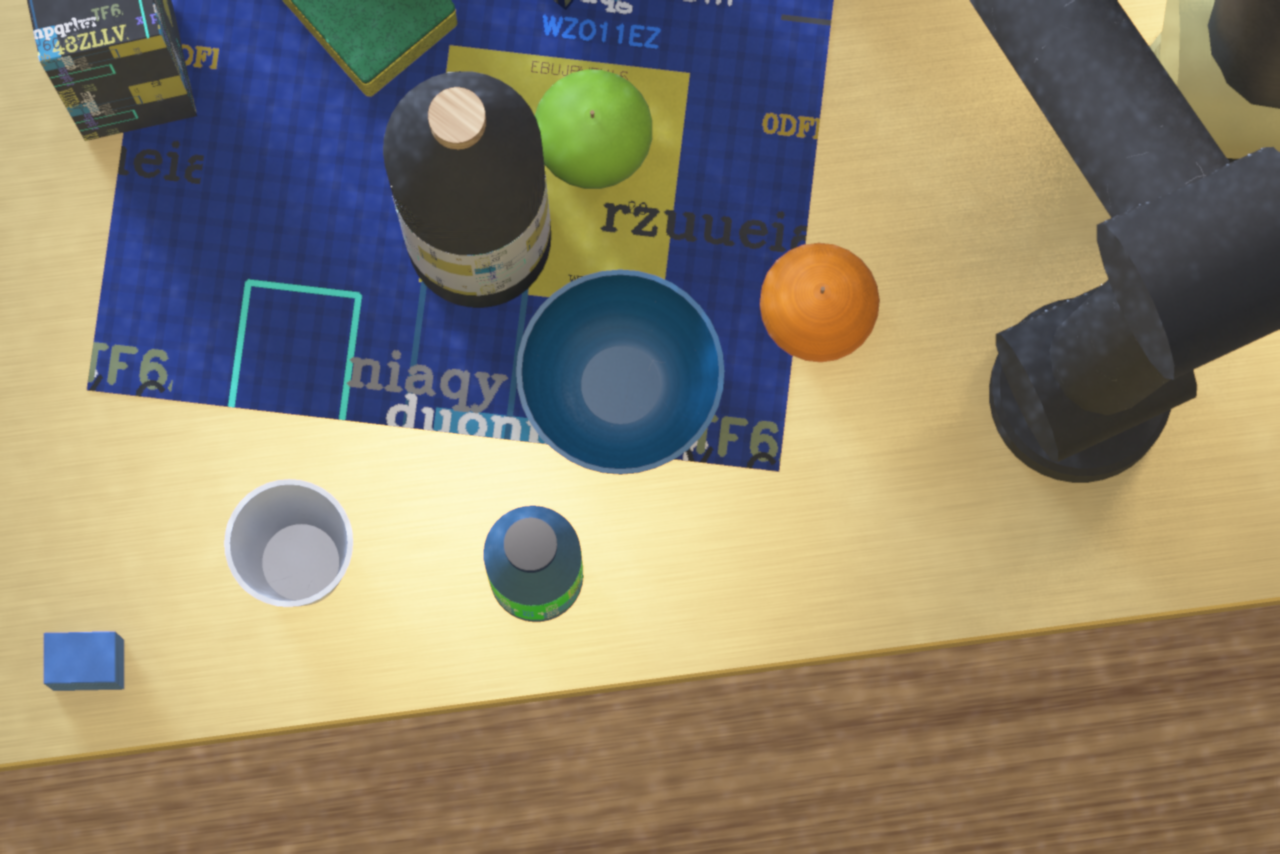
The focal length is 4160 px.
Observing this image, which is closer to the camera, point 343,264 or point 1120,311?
point 1120,311

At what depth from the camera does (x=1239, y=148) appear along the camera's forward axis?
94.90 inches

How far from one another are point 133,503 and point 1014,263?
0.550 metres

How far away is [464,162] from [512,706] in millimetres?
989

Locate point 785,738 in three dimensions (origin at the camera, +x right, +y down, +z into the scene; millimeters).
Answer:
(111, 237, 3161)

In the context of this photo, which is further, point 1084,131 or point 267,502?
point 267,502

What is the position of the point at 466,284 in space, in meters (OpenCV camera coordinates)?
(-0.102, -0.084, 2.443)

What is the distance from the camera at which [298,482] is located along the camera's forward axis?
240.7 cm

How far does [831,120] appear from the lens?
99.78 inches

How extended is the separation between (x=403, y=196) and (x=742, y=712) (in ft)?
3.174

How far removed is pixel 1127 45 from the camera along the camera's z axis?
2.050 m

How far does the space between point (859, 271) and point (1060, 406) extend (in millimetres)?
165

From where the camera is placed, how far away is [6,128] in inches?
99.75

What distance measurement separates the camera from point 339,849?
10.326 ft

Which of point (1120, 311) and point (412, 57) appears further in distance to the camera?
point (412, 57)

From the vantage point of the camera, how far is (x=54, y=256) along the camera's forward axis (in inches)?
99.24

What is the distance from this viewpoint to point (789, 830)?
10.333ft
